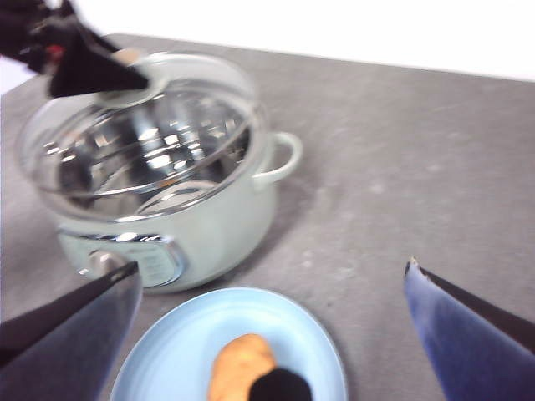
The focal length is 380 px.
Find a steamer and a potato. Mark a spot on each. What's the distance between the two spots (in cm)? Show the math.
Steamer: pixel (218, 220), depth ≈ 35.2 cm
Potato: pixel (241, 366), depth ≈ 29.9 cm
Offset in the image plane ≈ 11.5 cm
Depth offset = 35.2 − 29.9 = 5.3 cm
Straight-line distance = √(offset in the image plane² + depth offset²) = √(11.5² + 5.3²) = 12.7 cm
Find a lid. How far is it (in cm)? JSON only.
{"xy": [151, 134], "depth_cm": 48.1}
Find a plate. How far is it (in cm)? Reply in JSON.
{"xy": [180, 342], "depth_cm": 37.0}
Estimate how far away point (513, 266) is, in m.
0.40
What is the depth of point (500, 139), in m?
0.55
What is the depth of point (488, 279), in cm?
39.7
